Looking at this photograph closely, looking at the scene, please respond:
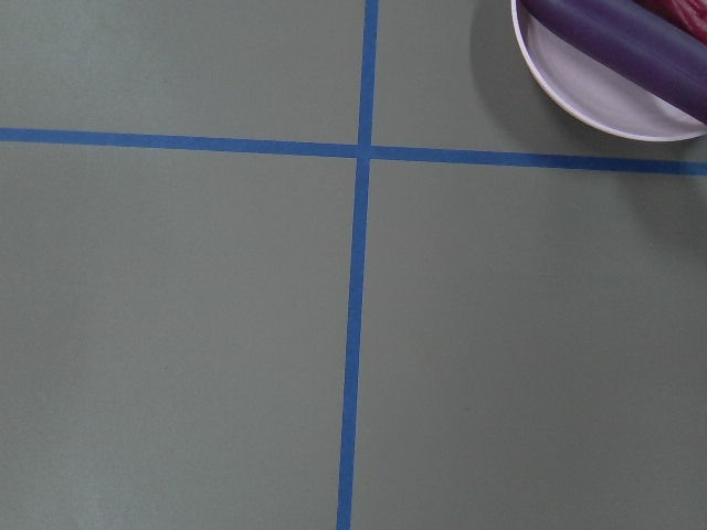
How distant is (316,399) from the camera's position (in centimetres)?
36.9

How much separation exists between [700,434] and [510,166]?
9.27 inches

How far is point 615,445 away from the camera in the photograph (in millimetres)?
365

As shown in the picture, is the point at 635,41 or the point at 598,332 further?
the point at 598,332

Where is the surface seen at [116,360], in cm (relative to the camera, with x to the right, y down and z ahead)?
(-17.2, 6.8, 37.2)

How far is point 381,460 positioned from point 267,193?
21.0 cm

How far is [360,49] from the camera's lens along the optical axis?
0.38m

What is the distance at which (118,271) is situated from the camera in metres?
0.38

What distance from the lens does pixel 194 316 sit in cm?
37.4

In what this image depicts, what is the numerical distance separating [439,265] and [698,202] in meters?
0.20

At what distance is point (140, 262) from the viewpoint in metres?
0.38

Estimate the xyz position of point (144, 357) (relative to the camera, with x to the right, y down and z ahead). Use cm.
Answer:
(-15.2, 6.5, 37.2)

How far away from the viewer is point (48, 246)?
0.38m

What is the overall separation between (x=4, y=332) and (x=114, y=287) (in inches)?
3.43

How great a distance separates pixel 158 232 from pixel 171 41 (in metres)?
0.14

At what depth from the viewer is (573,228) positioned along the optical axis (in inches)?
14.72

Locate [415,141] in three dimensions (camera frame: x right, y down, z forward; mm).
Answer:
(46, -93, 379)

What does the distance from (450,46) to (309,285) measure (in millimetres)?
206

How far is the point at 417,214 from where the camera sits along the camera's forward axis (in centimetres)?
37.6

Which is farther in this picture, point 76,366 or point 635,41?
point 76,366

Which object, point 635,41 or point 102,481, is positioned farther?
point 102,481
